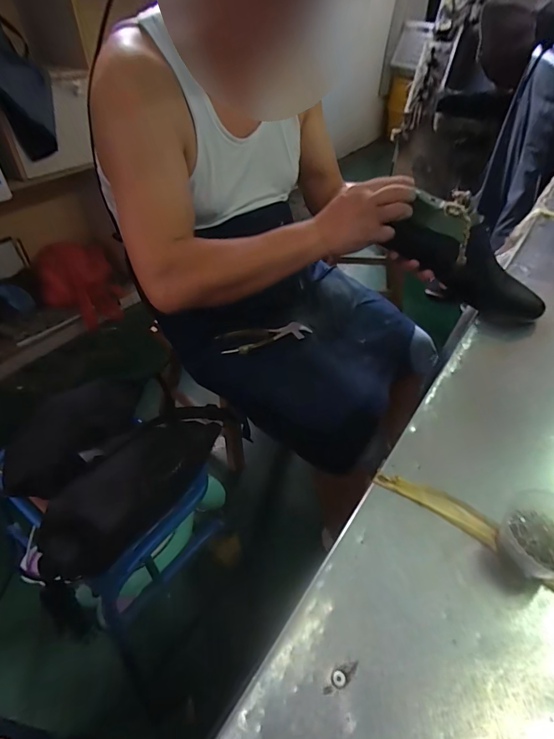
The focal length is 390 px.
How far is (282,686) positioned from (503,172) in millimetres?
1926

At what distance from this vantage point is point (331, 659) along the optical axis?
0.277 metres

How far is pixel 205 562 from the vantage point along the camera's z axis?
1.039 meters

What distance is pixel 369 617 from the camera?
11.68 inches

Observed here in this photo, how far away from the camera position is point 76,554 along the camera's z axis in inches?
18.64

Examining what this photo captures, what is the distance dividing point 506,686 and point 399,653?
0.072m

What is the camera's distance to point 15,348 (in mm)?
1614

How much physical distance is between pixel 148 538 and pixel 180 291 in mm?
347

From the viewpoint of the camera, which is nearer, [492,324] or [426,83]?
[492,324]

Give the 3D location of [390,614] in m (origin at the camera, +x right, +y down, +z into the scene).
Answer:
(0.087, 0.187, 0.298)

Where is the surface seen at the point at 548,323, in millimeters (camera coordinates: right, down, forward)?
(413, -71, 594)

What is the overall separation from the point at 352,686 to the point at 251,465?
98.5 centimetres

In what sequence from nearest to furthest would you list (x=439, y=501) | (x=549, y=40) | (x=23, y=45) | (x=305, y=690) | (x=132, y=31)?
(x=305, y=690), (x=439, y=501), (x=132, y=31), (x=549, y=40), (x=23, y=45)

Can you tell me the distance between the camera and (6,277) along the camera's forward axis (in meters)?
1.723

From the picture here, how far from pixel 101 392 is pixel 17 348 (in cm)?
124.1

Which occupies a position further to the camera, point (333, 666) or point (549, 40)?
point (549, 40)

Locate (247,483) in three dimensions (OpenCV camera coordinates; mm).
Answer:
(-91, 358, 1218)

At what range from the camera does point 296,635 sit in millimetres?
288

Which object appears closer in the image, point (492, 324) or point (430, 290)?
point (492, 324)

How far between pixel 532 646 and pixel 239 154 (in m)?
0.711

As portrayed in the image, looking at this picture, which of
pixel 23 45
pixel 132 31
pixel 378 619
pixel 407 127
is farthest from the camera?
pixel 407 127

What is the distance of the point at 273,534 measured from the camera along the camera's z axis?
108.6 cm

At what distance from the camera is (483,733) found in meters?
0.251
